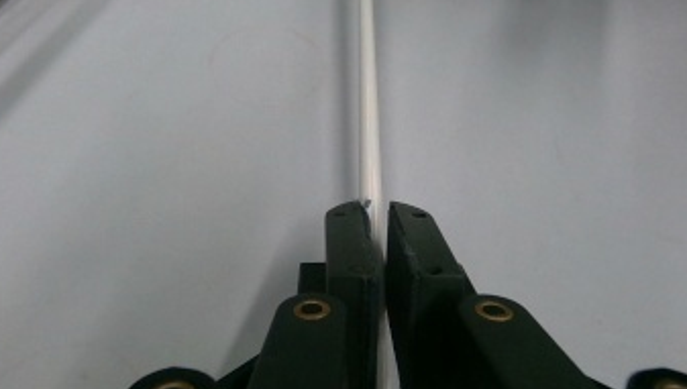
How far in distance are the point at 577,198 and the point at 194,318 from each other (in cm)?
11.7

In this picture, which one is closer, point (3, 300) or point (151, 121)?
point (3, 300)

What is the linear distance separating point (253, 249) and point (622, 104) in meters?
0.139

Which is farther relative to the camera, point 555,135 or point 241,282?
point 555,135

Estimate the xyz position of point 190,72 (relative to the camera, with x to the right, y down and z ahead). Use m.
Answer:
(-0.051, -0.041, 0.147)

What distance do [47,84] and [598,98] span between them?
18.7 cm

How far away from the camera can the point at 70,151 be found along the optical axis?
0.127m

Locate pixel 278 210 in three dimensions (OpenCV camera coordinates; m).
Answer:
(-0.018, 0.005, 0.124)

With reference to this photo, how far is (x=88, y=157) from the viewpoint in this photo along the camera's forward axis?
0.127 m

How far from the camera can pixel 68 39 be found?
0.490 feet

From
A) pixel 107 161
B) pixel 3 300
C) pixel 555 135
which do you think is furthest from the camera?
pixel 555 135

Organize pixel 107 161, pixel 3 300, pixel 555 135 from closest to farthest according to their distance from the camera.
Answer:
pixel 3 300
pixel 107 161
pixel 555 135

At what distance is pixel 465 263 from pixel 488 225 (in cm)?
1.5

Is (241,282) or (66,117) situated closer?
(241,282)

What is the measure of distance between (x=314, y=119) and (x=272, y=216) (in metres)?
0.038

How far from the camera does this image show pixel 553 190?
0.450ft

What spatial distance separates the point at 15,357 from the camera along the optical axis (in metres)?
0.098

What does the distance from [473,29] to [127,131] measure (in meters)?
0.130

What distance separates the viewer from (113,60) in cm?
14.7

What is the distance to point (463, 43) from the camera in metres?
0.168

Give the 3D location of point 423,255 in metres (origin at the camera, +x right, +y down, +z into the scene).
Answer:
(0.014, 0.011, 0.081)

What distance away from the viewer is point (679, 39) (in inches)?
7.23

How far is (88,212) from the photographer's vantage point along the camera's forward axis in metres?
0.118
